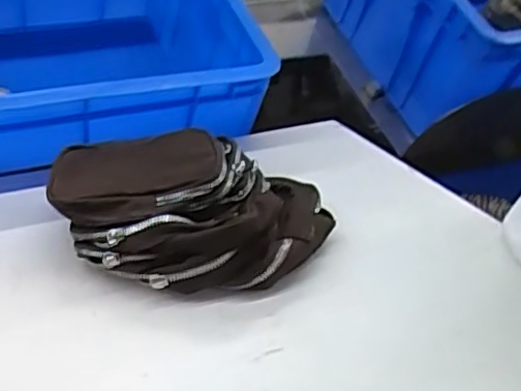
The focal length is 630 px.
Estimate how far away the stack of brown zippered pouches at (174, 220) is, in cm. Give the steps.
Edge pixels: (50, 204), (318, 189)
Real size ≈ 21.0 cm
Size in pixels = sqrt((318 - 50)^2 + (204 - 189)^2) = 268 px
Distance from the camera = focal length * real size / size in pixels = 630 * 21.0 / 268 = 49.4 cm
